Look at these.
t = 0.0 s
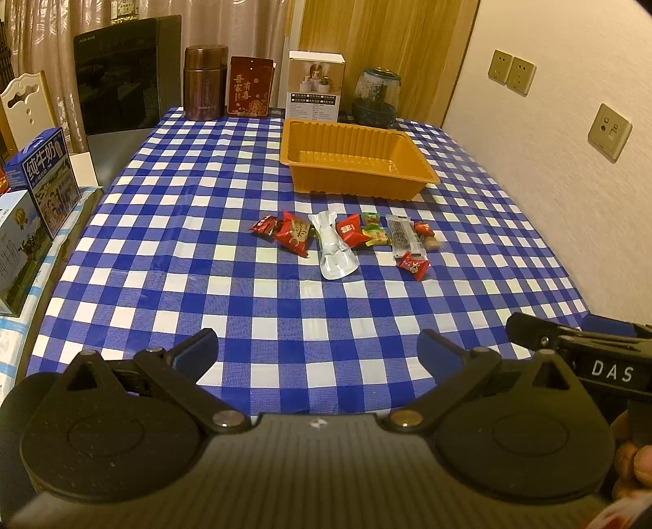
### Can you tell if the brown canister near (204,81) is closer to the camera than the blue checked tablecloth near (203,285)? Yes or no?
No.

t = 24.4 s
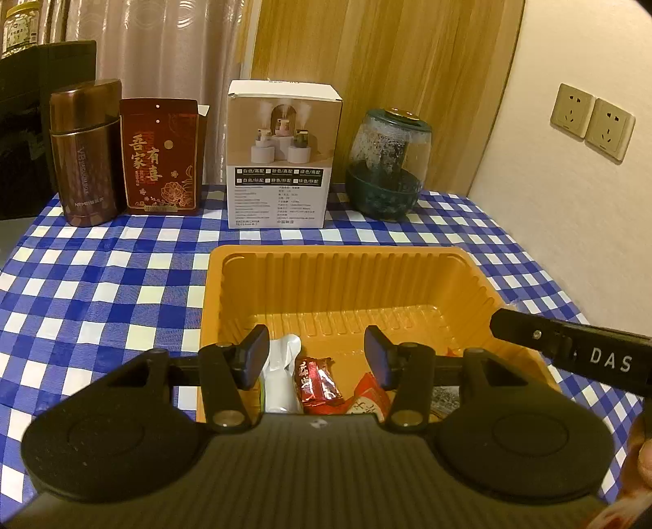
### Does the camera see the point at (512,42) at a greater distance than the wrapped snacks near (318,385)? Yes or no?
Yes.

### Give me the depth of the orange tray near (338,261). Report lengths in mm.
288 mm.

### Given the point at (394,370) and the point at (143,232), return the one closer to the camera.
The point at (394,370).

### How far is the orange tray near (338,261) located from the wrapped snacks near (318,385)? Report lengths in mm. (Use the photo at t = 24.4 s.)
117 mm.

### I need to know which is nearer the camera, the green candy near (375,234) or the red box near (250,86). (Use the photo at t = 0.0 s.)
The green candy.

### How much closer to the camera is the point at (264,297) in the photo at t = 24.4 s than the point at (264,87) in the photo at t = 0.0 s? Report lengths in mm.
376 mm.

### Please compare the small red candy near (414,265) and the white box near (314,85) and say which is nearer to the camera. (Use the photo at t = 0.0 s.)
The small red candy.

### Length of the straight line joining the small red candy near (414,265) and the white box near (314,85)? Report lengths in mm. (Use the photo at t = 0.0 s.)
513 mm.

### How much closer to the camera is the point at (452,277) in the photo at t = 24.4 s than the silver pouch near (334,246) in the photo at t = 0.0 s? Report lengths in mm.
77 mm.

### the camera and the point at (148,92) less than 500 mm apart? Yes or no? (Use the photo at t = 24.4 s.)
No.

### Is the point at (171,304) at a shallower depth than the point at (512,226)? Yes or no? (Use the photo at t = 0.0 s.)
Yes.

